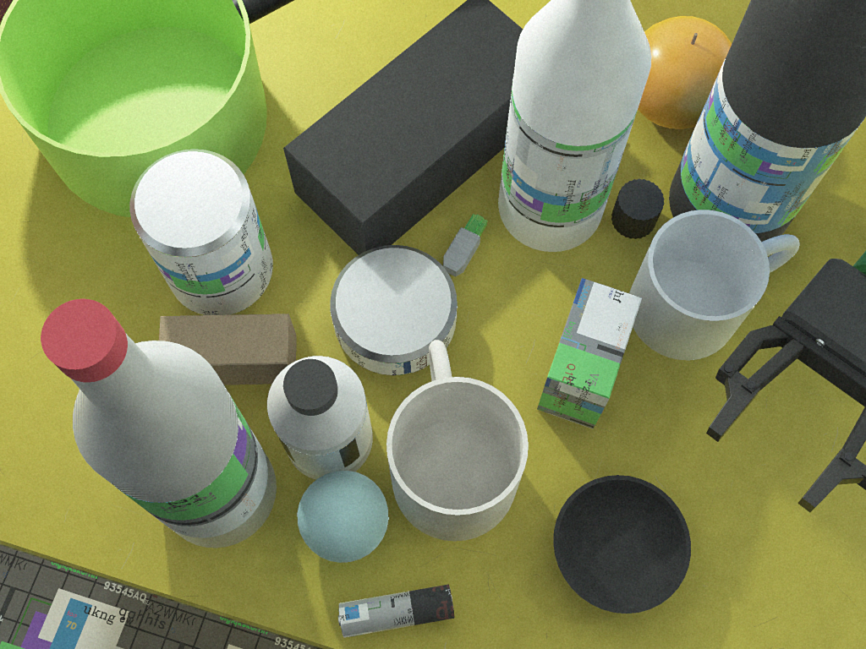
Comparing the box at pixel (589, 353) with the pot at pixel (133, 85), the nearer to the camera is the box.
Ranking the spot at (804, 308) and the spot at (397, 166) by depth, the farther comes out as the spot at (397, 166).
From where the picture was taken, the spot at (698, 98) is about 75 centimetres away.
The distance from the camera to the battery at pixel (396, 611) is 67 centimetres.
Relative to the camera, the plug at pixel (464, 246) sits at a depth of 76 centimetres.
